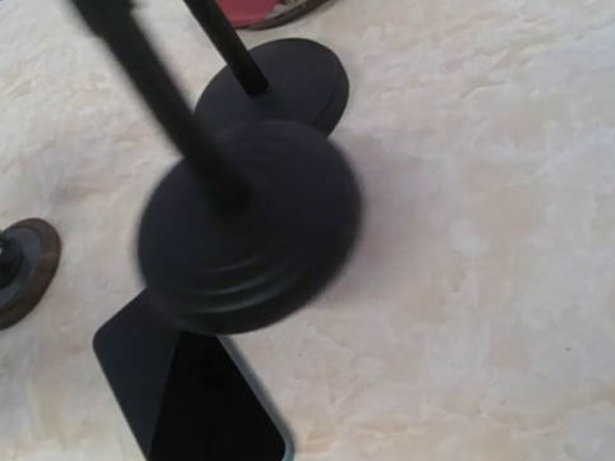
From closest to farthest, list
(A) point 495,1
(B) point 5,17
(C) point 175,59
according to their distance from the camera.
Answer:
(A) point 495,1
(C) point 175,59
(B) point 5,17

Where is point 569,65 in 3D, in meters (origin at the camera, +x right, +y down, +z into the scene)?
(0.155, -0.098, 0.365)

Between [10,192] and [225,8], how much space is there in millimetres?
239

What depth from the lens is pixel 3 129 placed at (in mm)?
593

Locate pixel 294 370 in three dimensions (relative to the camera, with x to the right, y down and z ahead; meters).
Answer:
(-0.007, 0.073, 0.332)

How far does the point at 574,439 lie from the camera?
26.0 cm

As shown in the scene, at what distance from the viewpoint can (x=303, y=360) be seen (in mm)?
333

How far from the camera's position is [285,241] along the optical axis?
26.9cm

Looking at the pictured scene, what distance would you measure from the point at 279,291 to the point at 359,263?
0.321ft

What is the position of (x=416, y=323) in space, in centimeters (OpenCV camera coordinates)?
(5.4, 4.6, 31.9)

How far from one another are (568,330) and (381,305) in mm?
94

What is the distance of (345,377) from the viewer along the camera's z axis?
0.319 m

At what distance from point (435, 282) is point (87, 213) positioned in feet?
0.887

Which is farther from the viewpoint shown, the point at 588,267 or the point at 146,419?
the point at 146,419

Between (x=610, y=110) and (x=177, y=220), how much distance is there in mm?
239

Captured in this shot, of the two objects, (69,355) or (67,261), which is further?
(67,261)

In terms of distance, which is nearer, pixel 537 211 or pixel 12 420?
pixel 537 211

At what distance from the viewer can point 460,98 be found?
38.5 cm

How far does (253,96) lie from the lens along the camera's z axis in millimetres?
428

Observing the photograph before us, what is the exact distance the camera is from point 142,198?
1.482 ft

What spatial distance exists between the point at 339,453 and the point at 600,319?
0.449ft

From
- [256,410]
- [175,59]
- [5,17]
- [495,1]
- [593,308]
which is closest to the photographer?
[593,308]

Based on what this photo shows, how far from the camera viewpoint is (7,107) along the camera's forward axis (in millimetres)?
614
